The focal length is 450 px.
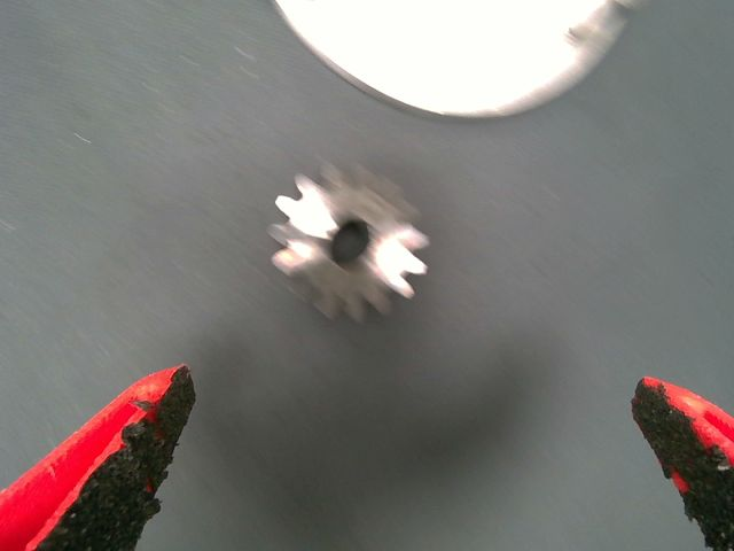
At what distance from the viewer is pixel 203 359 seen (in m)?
0.147

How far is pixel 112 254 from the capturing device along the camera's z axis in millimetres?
137

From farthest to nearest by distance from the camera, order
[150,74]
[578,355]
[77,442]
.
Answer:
1. [578,355]
2. [150,74]
3. [77,442]

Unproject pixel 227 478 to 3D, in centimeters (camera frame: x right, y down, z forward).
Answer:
(-5.0, 6.7, 15.1)

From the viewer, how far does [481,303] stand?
0.168 m

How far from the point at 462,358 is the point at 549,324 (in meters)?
0.039

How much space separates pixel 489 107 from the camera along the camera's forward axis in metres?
0.152

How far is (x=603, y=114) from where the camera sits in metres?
0.171

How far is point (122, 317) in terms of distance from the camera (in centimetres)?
14.0

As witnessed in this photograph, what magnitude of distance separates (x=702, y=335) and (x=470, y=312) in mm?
115

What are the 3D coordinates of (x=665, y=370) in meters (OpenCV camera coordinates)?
(0.128, 0.039, 0.195)

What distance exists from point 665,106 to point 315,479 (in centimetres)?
19.8

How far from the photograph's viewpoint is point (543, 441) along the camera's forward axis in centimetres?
18.2

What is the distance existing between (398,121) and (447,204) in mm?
34

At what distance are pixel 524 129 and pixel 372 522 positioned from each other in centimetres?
15.6

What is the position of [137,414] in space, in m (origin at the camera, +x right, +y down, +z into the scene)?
(-0.041, 0.023, 0.077)

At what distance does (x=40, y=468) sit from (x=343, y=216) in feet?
0.286

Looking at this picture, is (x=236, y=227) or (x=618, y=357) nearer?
(x=236, y=227)

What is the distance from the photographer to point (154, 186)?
0.452 ft

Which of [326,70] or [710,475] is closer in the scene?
[710,475]

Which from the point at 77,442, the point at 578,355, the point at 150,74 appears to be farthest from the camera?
the point at 578,355

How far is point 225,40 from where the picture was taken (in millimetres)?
138

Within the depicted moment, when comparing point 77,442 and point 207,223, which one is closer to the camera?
point 77,442
